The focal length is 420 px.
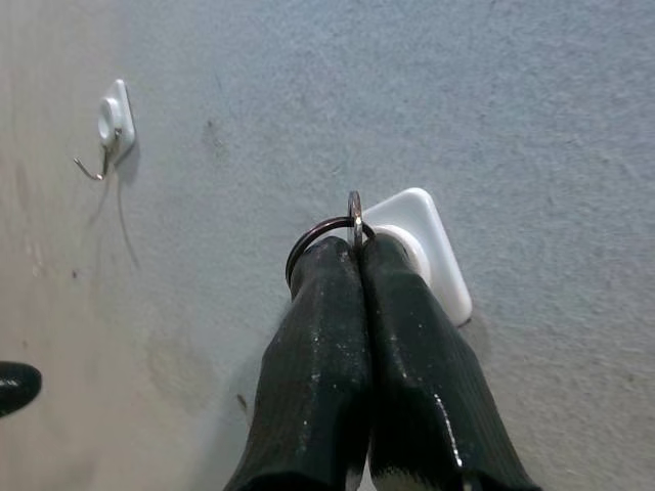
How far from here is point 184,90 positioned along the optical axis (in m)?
0.211

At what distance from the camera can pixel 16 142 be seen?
1.470ft

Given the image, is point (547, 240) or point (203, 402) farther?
point (203, 402)

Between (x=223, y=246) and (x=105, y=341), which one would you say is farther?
(x=105, y=341)

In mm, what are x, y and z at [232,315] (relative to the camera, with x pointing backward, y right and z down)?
(-203, -46, 37)

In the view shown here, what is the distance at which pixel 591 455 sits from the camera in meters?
0.104

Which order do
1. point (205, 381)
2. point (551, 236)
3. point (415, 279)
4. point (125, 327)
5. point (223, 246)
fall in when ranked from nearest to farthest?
point (415, 279) < point (551, 236) < point (223, 246) < point (205, 381) < point (125, 327)

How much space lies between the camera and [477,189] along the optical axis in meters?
0.115

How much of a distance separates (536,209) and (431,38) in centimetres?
5.7

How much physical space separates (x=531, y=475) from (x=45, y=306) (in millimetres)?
488

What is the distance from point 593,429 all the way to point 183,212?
0.199 metres

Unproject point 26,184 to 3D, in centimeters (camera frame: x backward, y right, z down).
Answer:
(-44.2, -32.3, -6.1)

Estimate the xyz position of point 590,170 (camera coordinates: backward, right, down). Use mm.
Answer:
(-96, 62, -17)

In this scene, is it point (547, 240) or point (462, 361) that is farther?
point (547, 240)

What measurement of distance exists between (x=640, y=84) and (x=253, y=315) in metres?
0.159

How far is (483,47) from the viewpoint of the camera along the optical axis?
109 mm

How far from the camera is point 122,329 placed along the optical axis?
0.985ft

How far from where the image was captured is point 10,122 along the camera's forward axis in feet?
1.494

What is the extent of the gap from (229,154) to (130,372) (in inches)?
7.82

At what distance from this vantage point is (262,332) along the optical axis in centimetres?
18.8

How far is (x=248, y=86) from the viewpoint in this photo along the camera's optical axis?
177mm

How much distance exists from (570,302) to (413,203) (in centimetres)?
4.9

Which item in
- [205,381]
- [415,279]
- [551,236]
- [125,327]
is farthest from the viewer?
[125,327]
